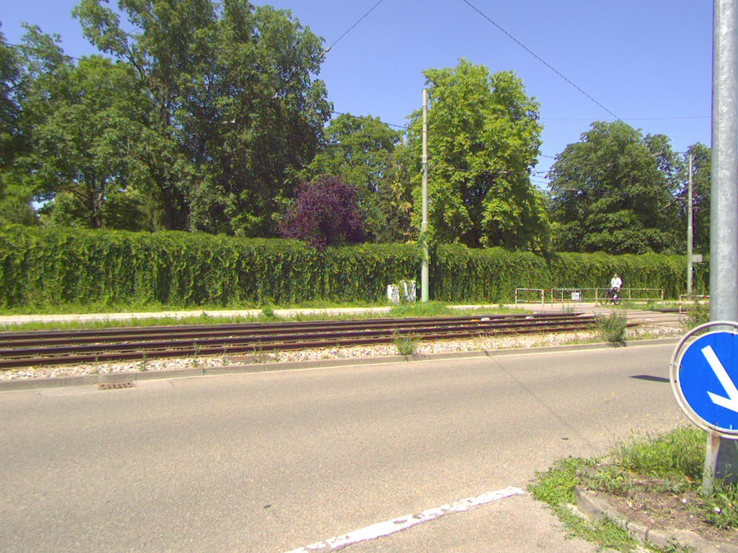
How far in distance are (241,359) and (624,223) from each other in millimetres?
42516

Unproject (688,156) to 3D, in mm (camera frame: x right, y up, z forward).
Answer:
(24503, 8860, 42464)

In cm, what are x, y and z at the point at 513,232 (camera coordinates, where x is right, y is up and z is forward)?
(911, 266, 3432)

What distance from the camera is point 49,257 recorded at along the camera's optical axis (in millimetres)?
17595

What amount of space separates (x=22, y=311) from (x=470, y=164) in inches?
949

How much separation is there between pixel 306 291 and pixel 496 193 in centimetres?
1358

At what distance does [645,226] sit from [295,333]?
3825cm

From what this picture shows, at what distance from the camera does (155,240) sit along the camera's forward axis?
64.6ft

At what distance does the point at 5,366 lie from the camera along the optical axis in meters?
8.34

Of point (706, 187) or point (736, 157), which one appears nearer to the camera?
point (706, 187)

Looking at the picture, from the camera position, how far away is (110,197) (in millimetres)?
39147

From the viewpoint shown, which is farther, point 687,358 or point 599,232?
point 599,232

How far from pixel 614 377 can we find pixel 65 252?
17.4 meters

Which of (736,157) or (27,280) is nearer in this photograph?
(27,280)

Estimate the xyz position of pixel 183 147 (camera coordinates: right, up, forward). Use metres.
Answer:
(-10.15, 6.80, 28.35)

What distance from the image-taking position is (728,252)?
170ft

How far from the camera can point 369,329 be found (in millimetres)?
14403

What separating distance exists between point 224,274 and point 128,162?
334 inches

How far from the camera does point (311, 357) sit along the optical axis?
30.3 feet

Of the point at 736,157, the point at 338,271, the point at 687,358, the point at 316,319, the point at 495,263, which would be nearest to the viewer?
the point at 687,358

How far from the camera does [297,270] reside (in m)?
23.3

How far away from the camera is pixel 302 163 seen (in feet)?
92.7

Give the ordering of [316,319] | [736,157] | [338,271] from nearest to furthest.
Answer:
[316,319]
[338,271]
[736,157]
